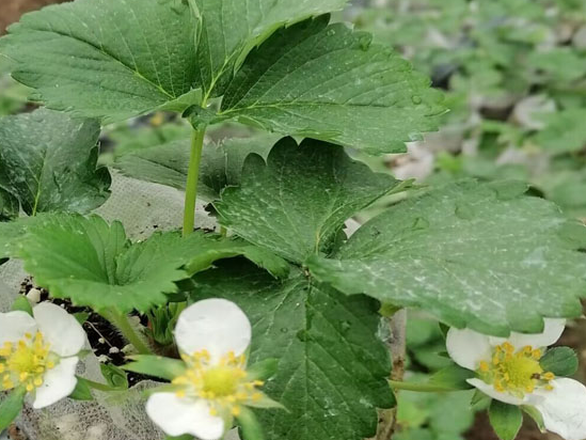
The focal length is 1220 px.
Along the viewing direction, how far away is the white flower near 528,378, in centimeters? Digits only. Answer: 29.3
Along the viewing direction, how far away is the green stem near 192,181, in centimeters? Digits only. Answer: 31.7
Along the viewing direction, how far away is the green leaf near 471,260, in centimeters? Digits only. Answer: 28.3
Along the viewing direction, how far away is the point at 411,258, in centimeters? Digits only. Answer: 28.7
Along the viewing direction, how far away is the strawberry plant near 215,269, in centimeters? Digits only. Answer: 29.3
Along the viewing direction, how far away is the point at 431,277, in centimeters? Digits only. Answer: 27.9
